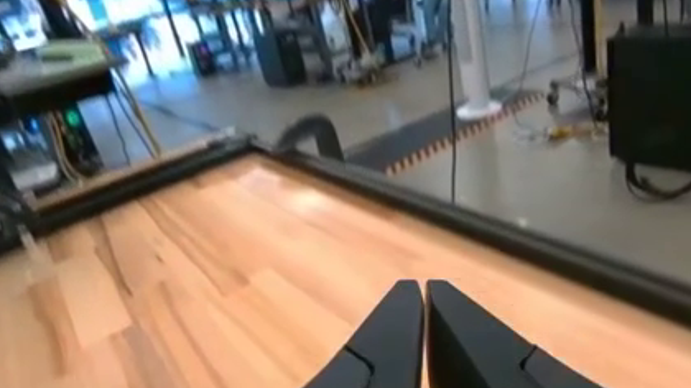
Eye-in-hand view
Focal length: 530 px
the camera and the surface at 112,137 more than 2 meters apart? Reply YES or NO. YES.
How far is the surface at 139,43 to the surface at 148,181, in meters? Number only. 4.42
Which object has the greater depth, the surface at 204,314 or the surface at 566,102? surface at 566,102
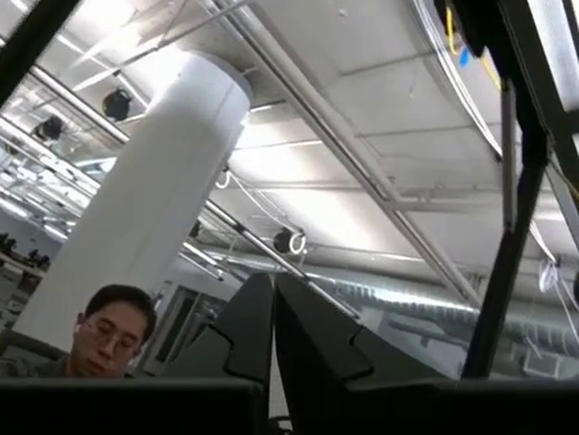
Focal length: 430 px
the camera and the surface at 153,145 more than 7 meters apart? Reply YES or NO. NO.
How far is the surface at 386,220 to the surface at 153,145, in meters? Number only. 2.39
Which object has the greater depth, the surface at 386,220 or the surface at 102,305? surface at 386,220
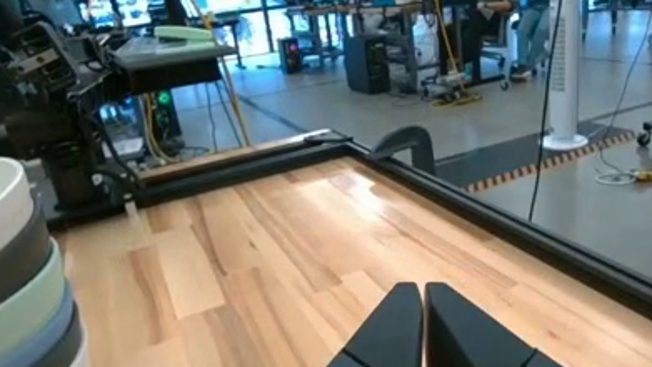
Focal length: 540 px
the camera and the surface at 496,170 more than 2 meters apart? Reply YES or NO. YES.
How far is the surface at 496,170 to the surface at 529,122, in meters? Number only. 0.96
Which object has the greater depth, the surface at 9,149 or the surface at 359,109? surface at 359,109
